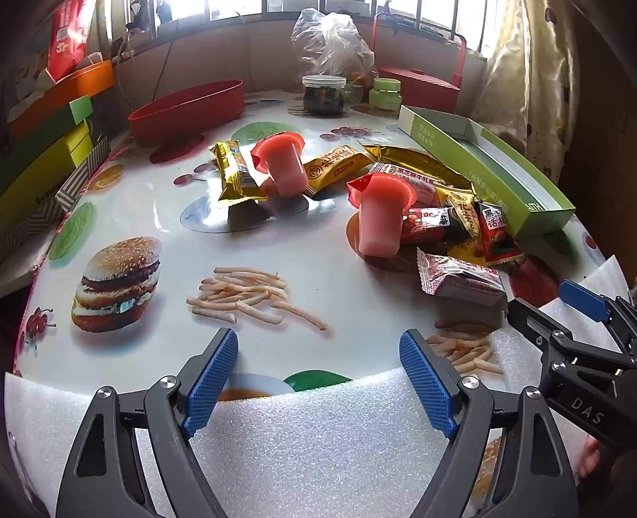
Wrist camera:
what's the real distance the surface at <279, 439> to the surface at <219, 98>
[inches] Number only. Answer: 15.6
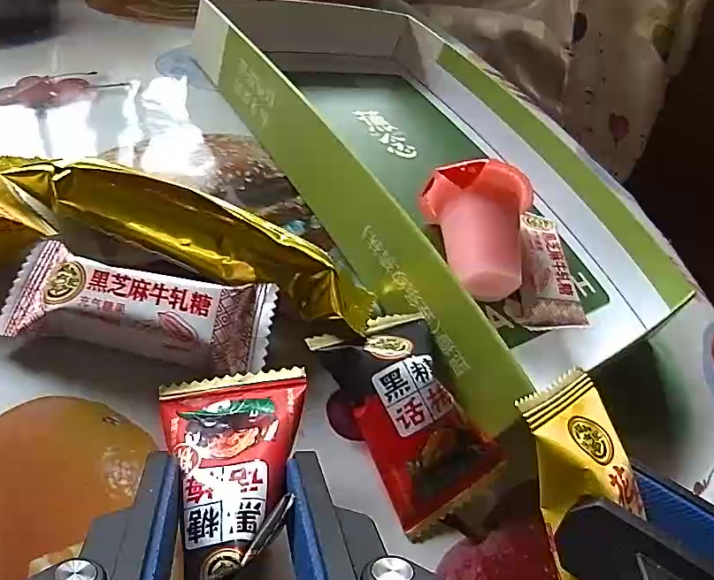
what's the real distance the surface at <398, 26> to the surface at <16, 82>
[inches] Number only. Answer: 9.4
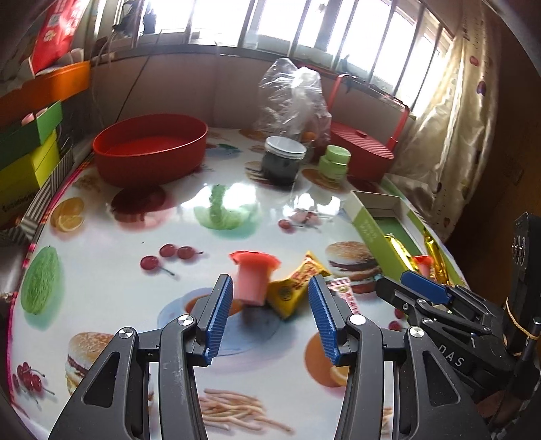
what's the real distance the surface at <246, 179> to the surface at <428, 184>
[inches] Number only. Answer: 28.5
